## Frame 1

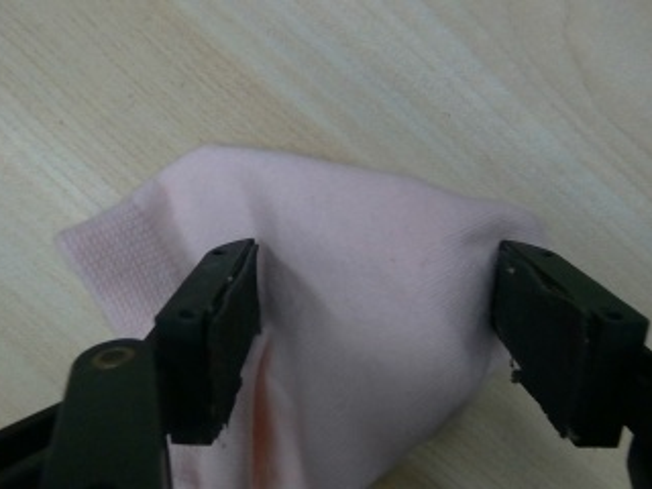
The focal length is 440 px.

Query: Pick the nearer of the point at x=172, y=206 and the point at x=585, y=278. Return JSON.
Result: {"answer": "point at x=585, y=278"}
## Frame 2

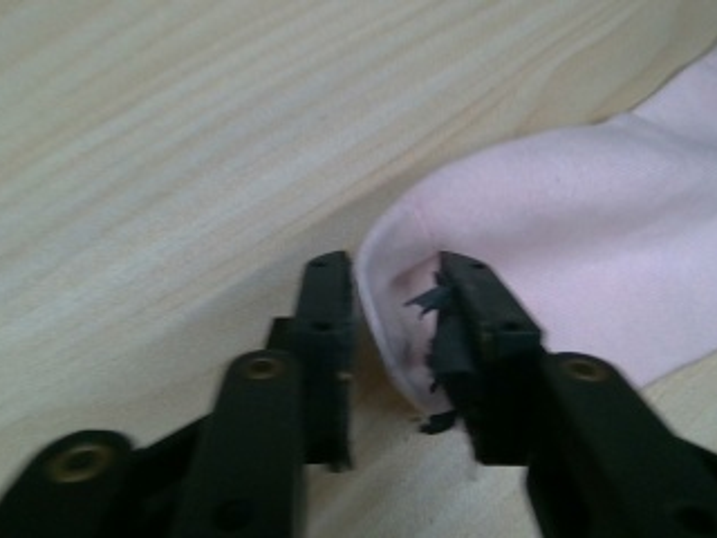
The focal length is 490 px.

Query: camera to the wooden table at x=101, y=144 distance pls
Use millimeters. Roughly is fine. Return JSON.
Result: {"answer_mm": 120}
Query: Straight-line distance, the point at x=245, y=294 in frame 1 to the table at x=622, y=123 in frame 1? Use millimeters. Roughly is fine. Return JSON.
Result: {"answer_mm": 101}
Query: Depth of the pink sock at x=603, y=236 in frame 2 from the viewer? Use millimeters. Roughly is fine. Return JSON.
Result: {"answer_mm": 115}
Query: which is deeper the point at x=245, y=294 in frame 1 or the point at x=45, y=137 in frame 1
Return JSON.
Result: {"answer": "point at x=45, y=137 in frame 1"}
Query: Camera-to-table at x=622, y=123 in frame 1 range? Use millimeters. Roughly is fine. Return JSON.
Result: {"answer_mm": 108}
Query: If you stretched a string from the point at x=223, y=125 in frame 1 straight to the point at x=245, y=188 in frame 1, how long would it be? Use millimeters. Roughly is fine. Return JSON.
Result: {"answer_mm": 28}
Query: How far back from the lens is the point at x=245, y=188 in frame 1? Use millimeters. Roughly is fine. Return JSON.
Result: {"answer_mm": 92}
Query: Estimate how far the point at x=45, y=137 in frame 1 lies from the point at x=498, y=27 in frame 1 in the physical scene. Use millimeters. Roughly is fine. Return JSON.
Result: {"answer_mm": 117}
